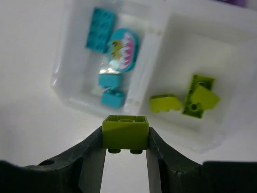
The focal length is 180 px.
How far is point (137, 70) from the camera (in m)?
0.22
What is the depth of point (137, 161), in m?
0.33
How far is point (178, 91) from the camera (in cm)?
28.9
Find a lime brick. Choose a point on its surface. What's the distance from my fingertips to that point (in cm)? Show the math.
Where the fingertips would meet: at (126, 130), depth: about 14.9 cm
Lime brick: at (125, 132), depth: about 12.1 cm
Ahead = object depth - fingertip depth = 12.1 - 14.9 = -2.8 cm
Right of the fingertips: about 0.1 cm
Down from the fingertips: about -0.3 cm
Straight-line distance = sqrt(ahead^2 + right^2 + down^2) = sqrt((-2.8)^2 + 0.1^2 + (-0.3)^2) = 2.8 cm
